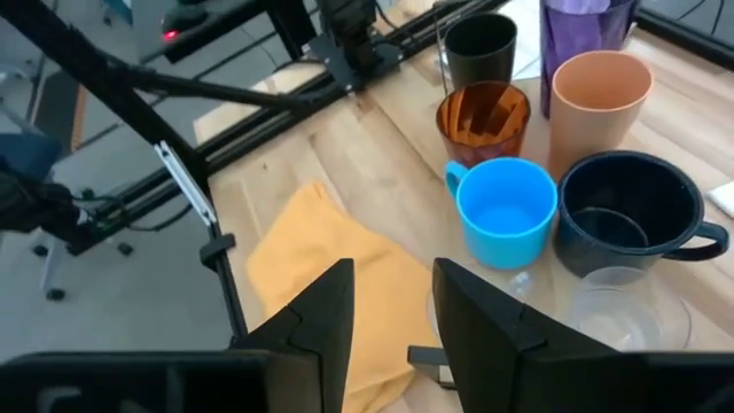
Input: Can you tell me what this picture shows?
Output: A black gripper is held over a wooden table with a group of cups and mugs on the right and an orange cloth in the middle.
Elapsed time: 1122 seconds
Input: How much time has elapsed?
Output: 1122 seconds
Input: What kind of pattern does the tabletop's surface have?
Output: Wood grain in joined strips
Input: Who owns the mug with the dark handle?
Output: I can't tell from the photo who owns it.
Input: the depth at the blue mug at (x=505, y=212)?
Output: I'd say 407 mm.
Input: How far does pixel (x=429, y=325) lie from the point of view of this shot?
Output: It's 418 mm away.
